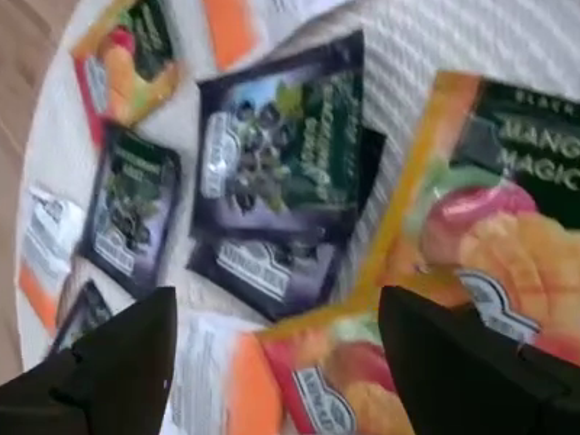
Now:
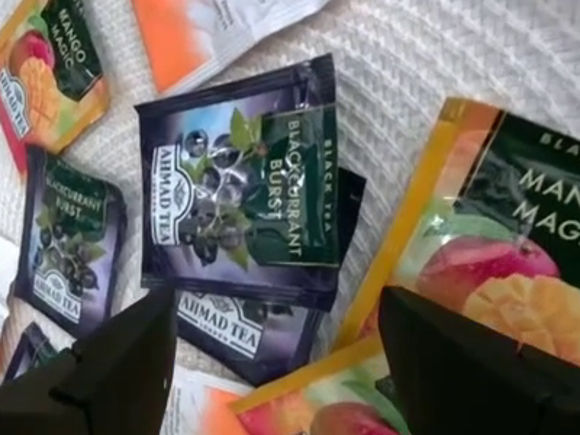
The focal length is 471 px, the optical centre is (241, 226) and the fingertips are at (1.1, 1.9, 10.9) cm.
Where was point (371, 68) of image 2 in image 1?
[399, 44]
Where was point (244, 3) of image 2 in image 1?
out of view
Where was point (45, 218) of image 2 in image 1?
[111, 183]
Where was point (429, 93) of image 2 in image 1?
[447, 62]
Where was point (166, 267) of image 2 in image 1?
[211, 218]
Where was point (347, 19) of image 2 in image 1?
[380, 3]
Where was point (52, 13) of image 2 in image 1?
[137, 10]
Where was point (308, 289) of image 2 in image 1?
[332, 230]
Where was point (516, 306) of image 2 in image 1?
[504, 242]
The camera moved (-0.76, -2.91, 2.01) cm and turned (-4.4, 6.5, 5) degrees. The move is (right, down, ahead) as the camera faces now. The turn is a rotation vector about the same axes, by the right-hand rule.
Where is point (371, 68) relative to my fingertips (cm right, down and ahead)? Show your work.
Same point in image 1: (399, 44)
Lens distortion: small
With the camera's turn undone = (399, 44) rotated by (4.4, -6.5, -5) degrees = (328, -4)
Parallax in y = -4 - 68 = -72 px
Pixels from centre = -4 - 226 = -230 px
Depth = (focal length * move down - pixels from centre * move ahead) / parallax = (471 * (-2.91) - (-230) * 2.01) / (-72) = (-1370.61 - (-462.3)) / (-72) = -908.31 / (-72) = 12.6 cm
Right of the camera = (x - centre x) * depth / focal length = (371 - 241) * 12.6 / 471 = 3.5 cm
Down from the camera = (y - centre y) * depth / focal length = (68 - 226) * 12.6 / 471 = -4.2 cm
Offset = (right, down, depth) - fingertips = (3.5, -4.2, 12.6) - (1.1, 1.9, 10.9) = (2.4, -6.1, 1.7) cm
Between the fingers? no
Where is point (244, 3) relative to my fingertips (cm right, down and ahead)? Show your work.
Same point in image 1: out of view, so can't triangulate
Depth: about 14.1 cm
Right of the camera = (x - centre x) * depth / focal length = (244 - 241) * 14.1 / 471 = 0.1 cm
Down from the camera = (y - centre y) * depth / focal length = (3 - 226) * 14.1 / 471 = -6.7 cm
Offset = (right, down, depth) - fingertips = (0.1, -6.7, 14.1) - (1.1, 1.9, 10.9) = (-1.0, -8.6, 3.2) cm
Between the fingers? no
